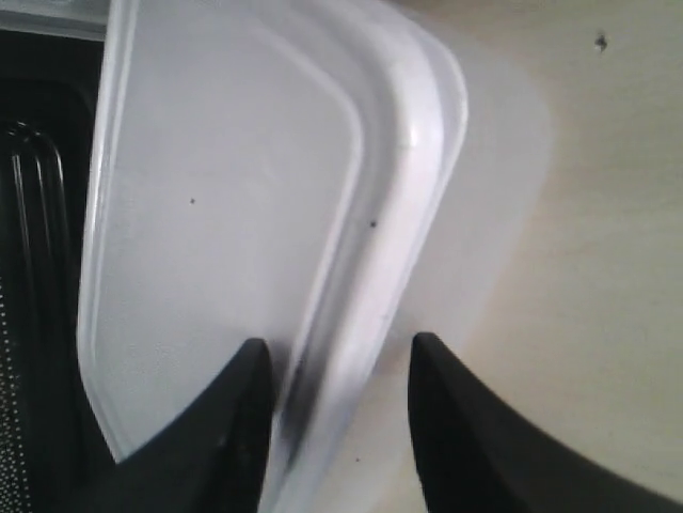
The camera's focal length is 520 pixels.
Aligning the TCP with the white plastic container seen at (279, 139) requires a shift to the left.
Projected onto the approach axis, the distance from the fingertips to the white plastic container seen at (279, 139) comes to 15 mm.
